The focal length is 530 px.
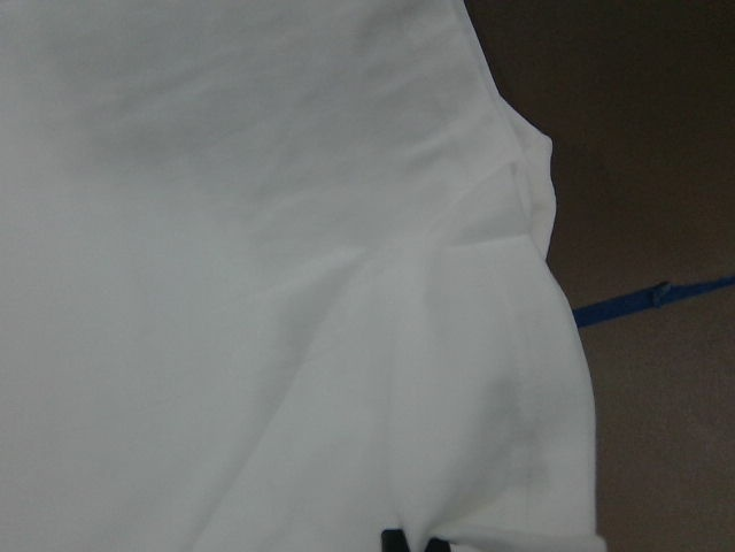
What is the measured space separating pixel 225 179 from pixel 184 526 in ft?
0.555

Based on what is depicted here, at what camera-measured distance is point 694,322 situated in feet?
0.838

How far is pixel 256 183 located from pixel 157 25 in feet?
0.298

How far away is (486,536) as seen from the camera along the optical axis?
0.184 metres

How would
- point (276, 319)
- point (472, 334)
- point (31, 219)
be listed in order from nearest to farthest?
1. point (472, 334)
2. point (276, 319)
3. point (31, 219)

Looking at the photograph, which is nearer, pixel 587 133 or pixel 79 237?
pixel 587 133

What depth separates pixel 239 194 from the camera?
0.888ft

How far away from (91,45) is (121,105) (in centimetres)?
3.3

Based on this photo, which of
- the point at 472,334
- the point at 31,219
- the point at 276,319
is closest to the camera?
the point at 472,334

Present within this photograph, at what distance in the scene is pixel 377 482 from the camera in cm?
21.9

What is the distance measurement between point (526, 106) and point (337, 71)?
0.091m

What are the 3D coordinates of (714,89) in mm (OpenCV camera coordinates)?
(153, -82, 235)

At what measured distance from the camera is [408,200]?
0.839ft

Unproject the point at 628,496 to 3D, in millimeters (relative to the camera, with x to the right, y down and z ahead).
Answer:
(136, 116, 278)

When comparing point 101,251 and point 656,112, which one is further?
point 101,251

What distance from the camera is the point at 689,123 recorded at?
0.239 metres

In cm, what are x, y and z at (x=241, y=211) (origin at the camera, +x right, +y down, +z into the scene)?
(-6.5, -3.2, 27.0)

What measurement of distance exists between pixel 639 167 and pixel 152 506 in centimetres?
28.0

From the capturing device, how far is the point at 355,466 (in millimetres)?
232

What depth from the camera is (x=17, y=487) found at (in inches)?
10.67

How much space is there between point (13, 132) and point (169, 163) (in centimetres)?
9.2

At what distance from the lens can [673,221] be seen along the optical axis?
0.248 m
